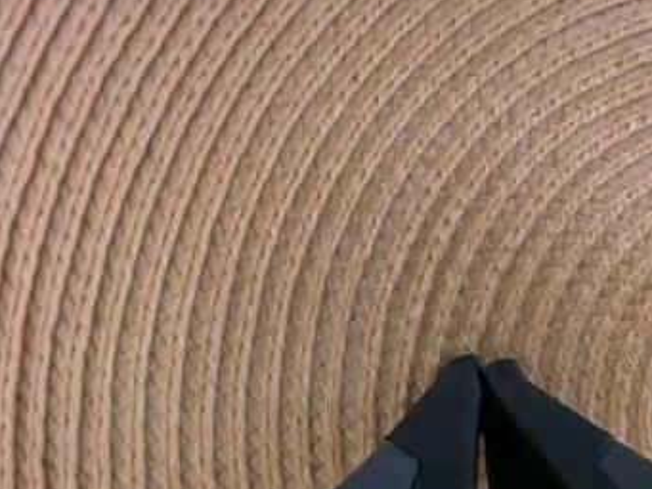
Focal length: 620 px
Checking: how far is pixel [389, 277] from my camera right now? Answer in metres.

Approximately 0.101 meters.

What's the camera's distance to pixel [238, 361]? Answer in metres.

Approximately 0.102 meters.

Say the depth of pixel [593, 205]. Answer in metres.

Approximately 0.102 meters.

